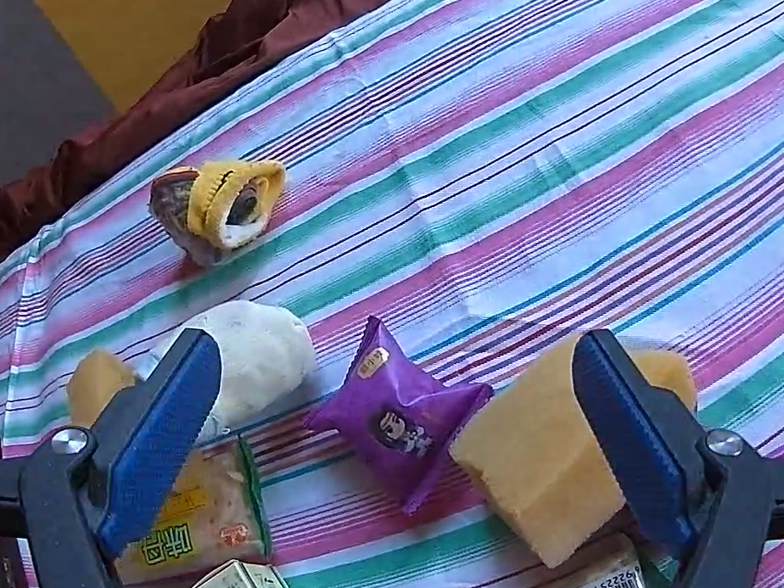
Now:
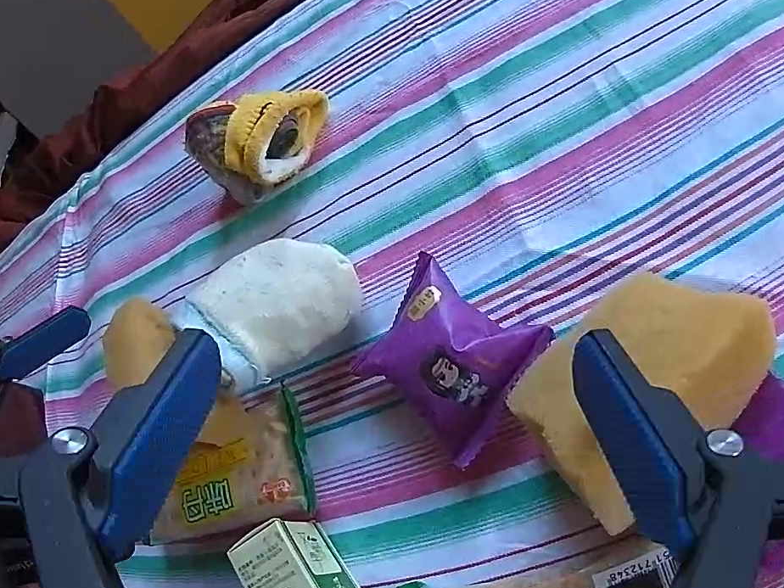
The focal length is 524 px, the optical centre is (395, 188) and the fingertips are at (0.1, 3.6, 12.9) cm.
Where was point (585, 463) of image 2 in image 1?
[526, 501]
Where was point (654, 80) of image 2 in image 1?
[591, 157]
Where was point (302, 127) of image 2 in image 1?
[260, 196]
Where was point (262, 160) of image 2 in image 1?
[223, 226]
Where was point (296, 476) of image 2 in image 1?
[253, 522]
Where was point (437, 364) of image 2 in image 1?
[385, 418]
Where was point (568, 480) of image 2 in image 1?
[509, 522]
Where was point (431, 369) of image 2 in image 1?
[379, 423]
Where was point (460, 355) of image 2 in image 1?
[406, 409]
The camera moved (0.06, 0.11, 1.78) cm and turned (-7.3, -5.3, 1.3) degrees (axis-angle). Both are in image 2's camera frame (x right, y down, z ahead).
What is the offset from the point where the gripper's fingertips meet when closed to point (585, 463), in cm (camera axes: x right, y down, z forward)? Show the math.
Same point in image 1: (526, 501)
Lens distortion: too large to triangulate
Depth by eye ≈ 11.0 cm
Right of the camera ≈ 4.7 cm
Down from the camera ≈ 6.8 cm
From the fingertips = (right, down, depth) - fingertips = (4.7, 6.8, 11.0) - (0.1, 3.6, 12.9) = (4.6, 3.2, -1.9) cm
Is that point where the fingertips would close? no
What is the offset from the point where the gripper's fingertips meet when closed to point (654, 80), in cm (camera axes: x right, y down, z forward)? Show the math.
Same point in image 1: (591, 157)
Lens distortion: too large to triangulate
Depth by eye ≈ 21.2 cm
Right of the camera ≈ 11.7 cm
Down from the camera ≈ -4.9 cm
From the fingertips = (right, down, depth) - fingertips = (11.7, -4.9, 21.2) - (0.1, 3.6, 12.9) = (11.6, -8.5, 8.3) cm
Is that point where the fingertips would close? no
